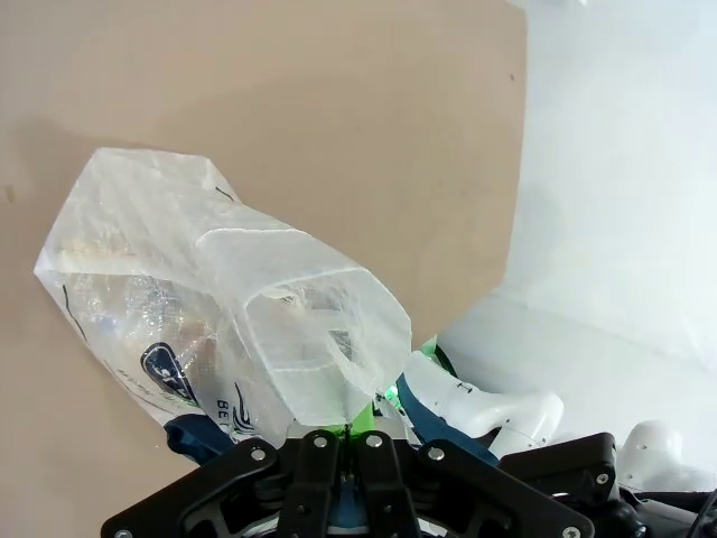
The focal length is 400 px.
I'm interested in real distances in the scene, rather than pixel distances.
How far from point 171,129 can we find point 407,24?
1.017 feet

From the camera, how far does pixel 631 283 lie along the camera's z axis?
1.07 meters

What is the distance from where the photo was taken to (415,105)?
47.8cm

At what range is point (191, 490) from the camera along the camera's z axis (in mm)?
83

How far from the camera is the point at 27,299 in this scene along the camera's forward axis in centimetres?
23.9

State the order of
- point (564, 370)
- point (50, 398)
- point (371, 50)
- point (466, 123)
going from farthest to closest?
point (564, 370), point (466, 123), point (371, 50), point (50, 398)

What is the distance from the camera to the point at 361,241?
1.633ft

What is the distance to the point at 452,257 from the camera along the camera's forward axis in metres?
0.68

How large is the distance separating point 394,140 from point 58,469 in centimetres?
52.9

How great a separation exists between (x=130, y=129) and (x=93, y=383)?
0.22 m

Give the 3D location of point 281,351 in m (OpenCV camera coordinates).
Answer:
(-0.029, 0.021, 0.136)

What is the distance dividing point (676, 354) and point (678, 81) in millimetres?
842

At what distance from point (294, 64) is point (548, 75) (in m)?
0.96

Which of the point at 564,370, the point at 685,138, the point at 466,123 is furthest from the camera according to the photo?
the point at 564,370

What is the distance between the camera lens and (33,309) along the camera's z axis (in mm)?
244

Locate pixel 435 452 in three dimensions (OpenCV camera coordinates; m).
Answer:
(0.018, 0.043, 0.100)

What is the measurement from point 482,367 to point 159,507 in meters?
1.51

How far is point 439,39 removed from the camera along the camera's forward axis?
0.46 metres

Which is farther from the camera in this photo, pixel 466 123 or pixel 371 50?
pixel 466 123

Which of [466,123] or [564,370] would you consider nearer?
[466,123]

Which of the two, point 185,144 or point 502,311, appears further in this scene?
point 502,311

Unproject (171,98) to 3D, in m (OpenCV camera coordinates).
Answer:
(-0.159, -0.157, 0.278)

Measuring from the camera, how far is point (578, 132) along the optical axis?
99.9 centimetres
